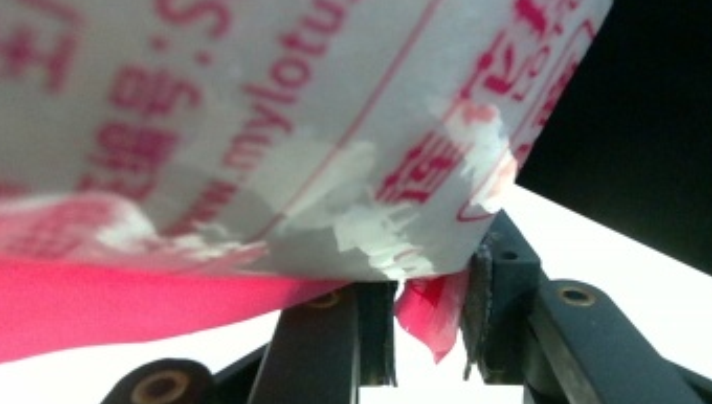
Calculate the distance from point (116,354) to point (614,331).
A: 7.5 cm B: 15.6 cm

B

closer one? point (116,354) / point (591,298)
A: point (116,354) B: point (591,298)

B

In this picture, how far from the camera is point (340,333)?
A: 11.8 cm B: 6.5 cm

B

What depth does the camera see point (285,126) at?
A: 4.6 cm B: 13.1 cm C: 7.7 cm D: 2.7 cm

A

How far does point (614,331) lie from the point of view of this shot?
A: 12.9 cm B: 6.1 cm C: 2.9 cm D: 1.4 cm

B

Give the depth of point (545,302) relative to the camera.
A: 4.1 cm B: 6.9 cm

B

